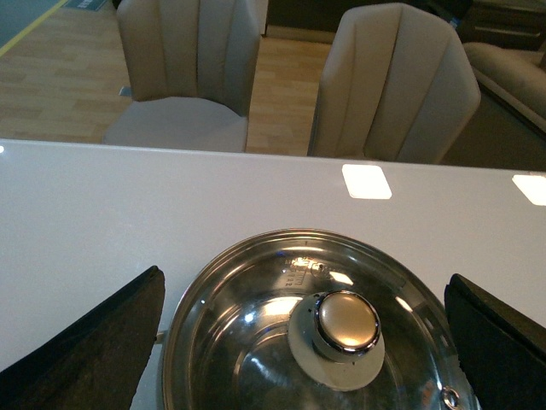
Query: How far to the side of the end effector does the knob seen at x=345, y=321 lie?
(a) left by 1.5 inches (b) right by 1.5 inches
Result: b
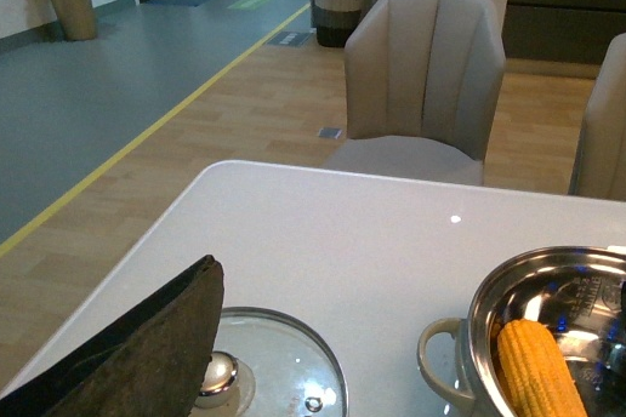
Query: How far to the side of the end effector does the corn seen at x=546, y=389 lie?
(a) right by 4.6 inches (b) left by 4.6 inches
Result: a
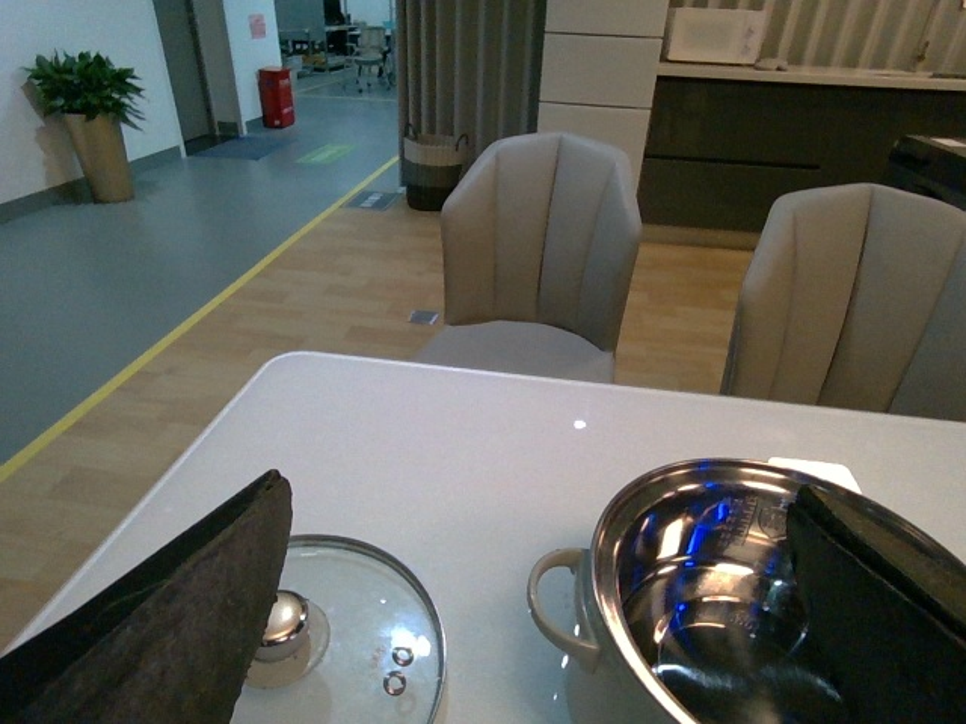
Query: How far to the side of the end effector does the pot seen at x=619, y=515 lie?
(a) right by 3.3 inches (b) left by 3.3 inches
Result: a
